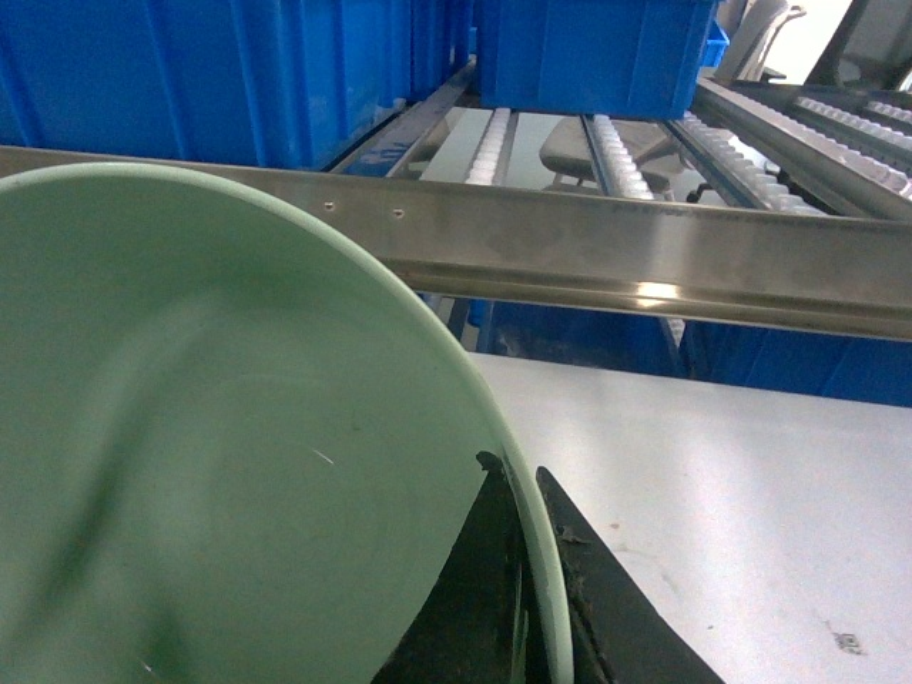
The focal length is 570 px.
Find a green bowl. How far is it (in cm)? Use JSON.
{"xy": [245, 428], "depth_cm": 11.6}
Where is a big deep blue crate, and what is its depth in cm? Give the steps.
Position in the image: (622, 57)
Opposite edges: (479, 59), (700, 59)
Apparent span = 700 - 479 = 221 px
Actual span ~ 32.5 cm
Depth = focal length * actual span / apparent span = 570 * 32.5 / 221 = 83.8 cm
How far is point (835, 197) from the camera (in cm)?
60.5
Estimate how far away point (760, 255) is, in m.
0.454
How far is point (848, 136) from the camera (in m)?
1.004
